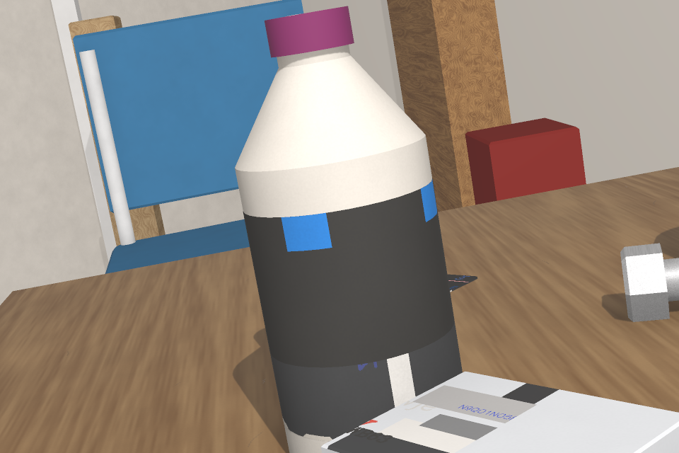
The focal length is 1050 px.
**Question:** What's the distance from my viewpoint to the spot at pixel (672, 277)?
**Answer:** Close to 18.6 in.

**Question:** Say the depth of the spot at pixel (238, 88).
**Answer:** 76.5 in, roughly.

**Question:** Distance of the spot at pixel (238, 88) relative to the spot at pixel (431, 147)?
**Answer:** About 55.3 in apart.

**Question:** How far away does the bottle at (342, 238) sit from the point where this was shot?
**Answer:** About 13.8 in from the camera.

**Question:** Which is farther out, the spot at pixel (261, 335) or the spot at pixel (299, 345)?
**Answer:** The spot at pixel (261, 335).

